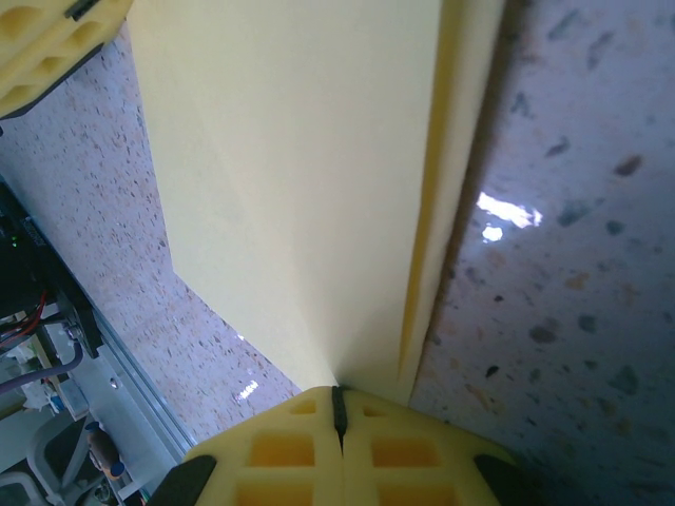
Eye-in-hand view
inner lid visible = no
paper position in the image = (x=306, y=190)
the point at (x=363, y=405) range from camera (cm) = 7.9
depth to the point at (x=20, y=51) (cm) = 8.1
